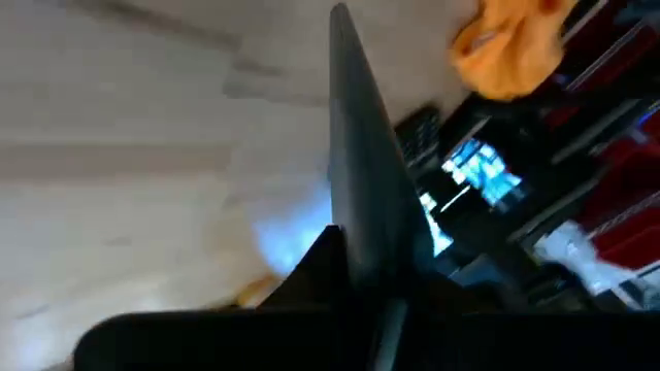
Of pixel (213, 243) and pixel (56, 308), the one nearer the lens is pixel (56, 308).
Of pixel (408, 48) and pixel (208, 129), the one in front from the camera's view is pixel (208, 129).
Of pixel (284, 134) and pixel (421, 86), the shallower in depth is pixel (284, 134).
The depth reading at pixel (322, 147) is 36 centimeters.
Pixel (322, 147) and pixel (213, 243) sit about 17 centimeters from each other.
